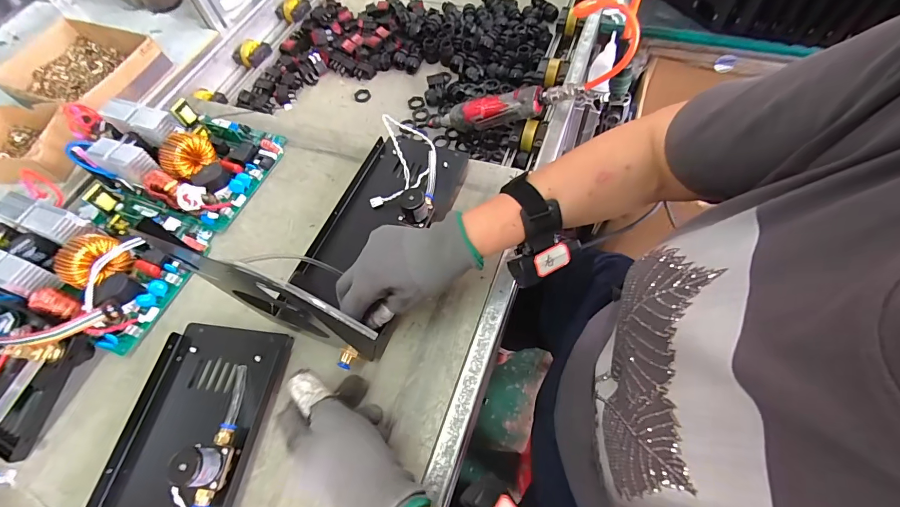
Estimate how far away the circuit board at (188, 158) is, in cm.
53.3
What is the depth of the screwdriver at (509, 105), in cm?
58.5
